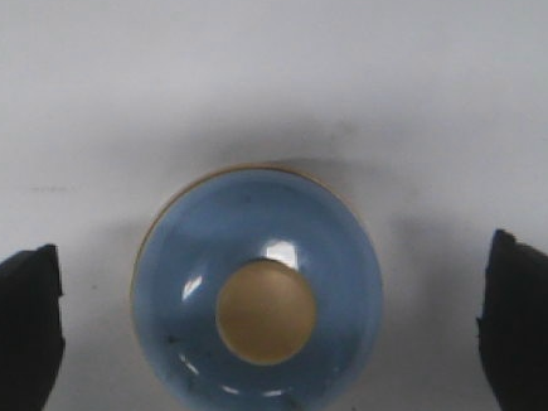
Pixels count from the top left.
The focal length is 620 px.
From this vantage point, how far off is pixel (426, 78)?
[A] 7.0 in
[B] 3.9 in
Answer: [A] 7.0 in
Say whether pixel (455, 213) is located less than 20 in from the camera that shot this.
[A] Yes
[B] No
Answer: [A] Yes
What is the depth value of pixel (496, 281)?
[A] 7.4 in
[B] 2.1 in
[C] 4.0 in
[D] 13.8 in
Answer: [C] 4.0 in
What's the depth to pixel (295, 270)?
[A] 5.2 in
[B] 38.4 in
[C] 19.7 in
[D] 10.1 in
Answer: [A] 5.2 in
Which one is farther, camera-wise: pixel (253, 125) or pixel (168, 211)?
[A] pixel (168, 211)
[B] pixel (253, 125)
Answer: [B] pixel (253, 125)
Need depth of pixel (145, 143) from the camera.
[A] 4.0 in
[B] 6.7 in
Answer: [B] 6.7 in
